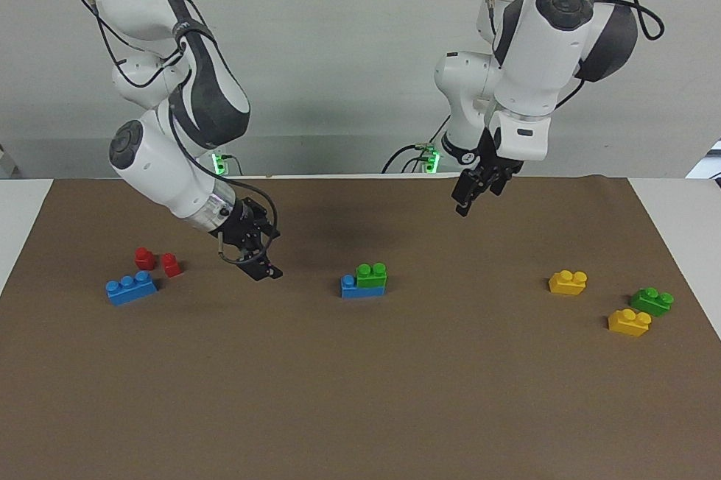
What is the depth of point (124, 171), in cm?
59.5
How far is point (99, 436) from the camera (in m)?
0.838
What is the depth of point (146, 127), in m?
0.594
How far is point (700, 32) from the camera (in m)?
1.619
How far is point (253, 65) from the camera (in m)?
1.635
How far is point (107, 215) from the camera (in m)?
1.150
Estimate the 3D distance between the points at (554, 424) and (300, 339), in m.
0.523
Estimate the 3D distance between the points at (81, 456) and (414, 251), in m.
0.813
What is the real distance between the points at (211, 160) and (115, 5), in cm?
66.9
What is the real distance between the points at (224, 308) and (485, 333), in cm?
57.3
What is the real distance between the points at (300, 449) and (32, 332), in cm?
62.1
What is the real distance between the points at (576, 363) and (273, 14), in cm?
136.4
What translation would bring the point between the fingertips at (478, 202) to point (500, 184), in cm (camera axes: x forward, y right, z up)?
-0.3, 3.9, 3.3
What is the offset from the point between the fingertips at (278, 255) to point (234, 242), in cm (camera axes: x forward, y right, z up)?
-11.1, -5.9, 2.0
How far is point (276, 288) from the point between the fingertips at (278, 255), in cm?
19.6
